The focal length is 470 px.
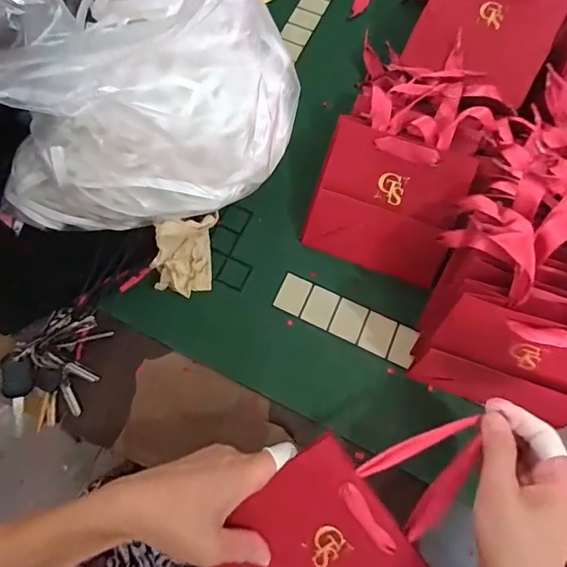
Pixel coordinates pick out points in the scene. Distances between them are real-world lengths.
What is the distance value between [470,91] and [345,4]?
0.23 metres

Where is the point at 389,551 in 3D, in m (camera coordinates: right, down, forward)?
(0.076, 0.193, 0.382)

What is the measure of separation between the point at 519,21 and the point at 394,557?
0.53 metres

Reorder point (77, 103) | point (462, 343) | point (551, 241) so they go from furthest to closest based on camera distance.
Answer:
point (462, 343) → point (551, 241) → point (77, 103)

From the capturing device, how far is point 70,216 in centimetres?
43.5

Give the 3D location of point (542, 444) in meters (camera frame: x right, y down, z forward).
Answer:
(0.184, 0.111, 0.370)

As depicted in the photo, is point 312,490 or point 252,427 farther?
point 252,427

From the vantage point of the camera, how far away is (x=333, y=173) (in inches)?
18.98

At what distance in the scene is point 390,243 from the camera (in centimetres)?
48.9

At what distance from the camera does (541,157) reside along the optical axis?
452 mm

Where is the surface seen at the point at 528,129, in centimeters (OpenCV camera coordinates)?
(25.6, -16.5, 49.4)

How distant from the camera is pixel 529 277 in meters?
0.36

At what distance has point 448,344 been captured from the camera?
1.351ft

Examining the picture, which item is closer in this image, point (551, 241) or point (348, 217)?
point (551, 241)

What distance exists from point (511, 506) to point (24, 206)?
475 mm

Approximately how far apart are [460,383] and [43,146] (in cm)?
42.1

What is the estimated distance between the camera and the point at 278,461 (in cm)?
36.8

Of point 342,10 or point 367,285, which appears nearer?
point 367,285

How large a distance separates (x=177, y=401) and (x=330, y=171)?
277 millimetres

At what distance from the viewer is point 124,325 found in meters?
0.48

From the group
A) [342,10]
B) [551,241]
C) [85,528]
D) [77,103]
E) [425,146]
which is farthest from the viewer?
[342,10]

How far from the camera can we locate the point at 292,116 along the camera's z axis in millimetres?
419

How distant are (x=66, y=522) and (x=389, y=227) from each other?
370 mm
